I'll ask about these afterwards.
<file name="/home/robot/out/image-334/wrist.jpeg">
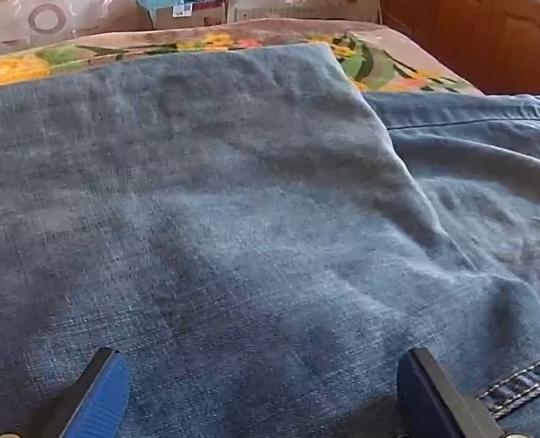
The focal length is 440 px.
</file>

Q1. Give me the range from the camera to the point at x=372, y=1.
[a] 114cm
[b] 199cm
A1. b

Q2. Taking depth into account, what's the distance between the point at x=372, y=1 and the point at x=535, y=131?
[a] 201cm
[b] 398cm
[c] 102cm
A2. a

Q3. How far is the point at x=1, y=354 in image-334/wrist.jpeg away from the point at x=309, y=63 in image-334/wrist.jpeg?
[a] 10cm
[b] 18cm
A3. b

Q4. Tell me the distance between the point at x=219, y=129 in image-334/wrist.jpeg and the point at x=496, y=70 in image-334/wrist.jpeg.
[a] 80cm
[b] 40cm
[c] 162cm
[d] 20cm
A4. c

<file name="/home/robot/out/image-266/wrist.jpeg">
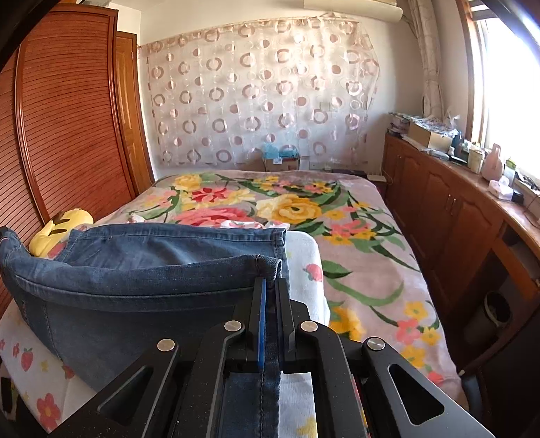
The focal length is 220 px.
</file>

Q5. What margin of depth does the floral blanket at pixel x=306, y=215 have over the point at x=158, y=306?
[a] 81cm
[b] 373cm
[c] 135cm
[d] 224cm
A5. a

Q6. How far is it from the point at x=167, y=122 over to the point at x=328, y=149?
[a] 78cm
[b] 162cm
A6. b

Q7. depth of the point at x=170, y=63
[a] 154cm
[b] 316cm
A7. a

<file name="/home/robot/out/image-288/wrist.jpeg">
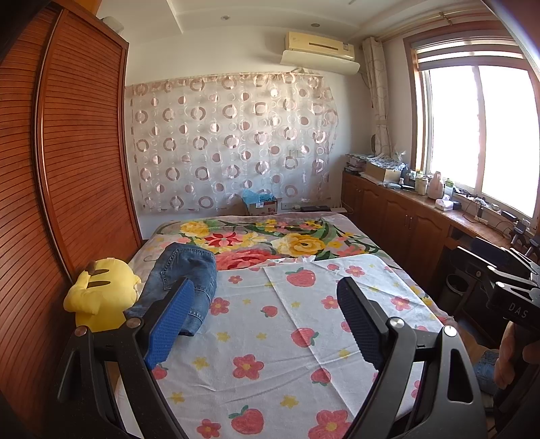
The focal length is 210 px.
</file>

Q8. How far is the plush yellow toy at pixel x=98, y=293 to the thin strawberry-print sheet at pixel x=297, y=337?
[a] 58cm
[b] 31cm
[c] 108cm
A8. a

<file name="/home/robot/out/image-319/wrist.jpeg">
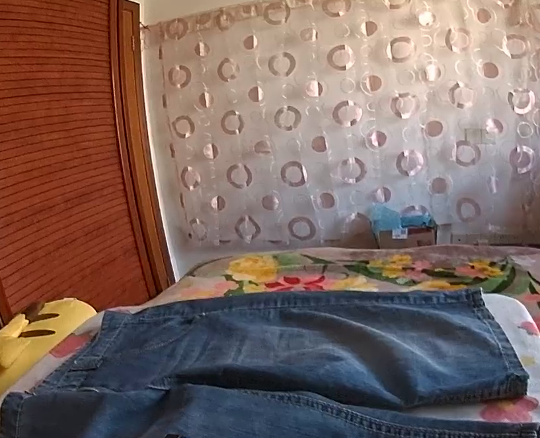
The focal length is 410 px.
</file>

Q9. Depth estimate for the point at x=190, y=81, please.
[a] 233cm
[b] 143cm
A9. a

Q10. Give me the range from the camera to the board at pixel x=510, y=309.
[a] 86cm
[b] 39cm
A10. b

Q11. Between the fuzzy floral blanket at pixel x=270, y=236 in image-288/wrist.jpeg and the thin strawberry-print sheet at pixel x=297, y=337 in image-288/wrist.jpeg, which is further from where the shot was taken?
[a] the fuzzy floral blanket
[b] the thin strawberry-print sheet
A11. a

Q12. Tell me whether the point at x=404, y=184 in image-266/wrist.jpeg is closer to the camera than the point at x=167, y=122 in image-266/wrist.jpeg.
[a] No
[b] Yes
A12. b

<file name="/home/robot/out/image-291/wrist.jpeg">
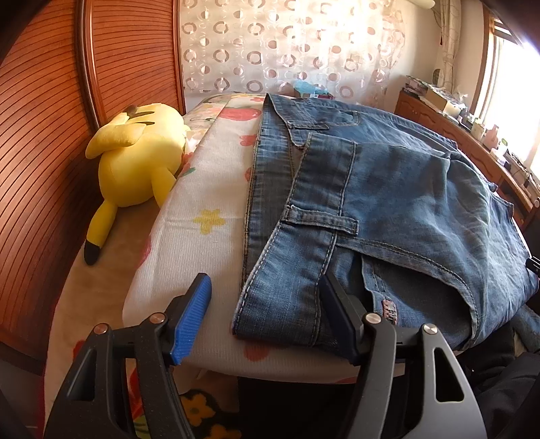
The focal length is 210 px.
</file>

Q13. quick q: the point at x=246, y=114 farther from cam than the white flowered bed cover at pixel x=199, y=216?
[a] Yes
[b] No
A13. a

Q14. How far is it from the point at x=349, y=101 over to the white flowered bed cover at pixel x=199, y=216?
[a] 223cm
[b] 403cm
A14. a

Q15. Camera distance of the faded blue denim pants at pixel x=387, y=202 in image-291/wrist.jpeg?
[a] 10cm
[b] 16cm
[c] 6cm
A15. b

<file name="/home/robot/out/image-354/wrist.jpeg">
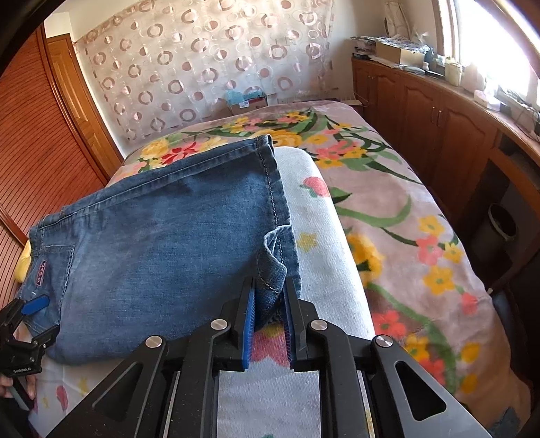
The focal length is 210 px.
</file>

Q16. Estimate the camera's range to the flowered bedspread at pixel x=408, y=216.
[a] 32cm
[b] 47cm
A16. b

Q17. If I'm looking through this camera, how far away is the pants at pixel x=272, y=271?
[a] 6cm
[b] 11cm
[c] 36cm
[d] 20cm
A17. b

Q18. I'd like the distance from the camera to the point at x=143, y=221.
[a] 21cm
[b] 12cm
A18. a

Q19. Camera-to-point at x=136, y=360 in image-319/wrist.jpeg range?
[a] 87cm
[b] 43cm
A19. b

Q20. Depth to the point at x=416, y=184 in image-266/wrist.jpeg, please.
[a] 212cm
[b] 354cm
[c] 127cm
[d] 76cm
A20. c

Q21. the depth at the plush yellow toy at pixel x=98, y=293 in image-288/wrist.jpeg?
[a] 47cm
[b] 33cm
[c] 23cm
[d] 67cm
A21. a

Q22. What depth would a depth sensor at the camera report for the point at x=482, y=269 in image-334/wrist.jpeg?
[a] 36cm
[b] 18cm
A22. b

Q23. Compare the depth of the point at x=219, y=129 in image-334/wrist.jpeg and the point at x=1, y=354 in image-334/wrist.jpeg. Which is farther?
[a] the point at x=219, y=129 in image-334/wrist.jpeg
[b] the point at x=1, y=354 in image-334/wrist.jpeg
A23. a

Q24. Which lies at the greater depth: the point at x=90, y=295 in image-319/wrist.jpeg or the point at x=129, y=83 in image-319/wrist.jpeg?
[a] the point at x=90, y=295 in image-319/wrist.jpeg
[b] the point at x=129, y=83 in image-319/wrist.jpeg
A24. b

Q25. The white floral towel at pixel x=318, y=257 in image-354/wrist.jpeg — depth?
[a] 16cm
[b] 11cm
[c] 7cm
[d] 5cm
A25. a

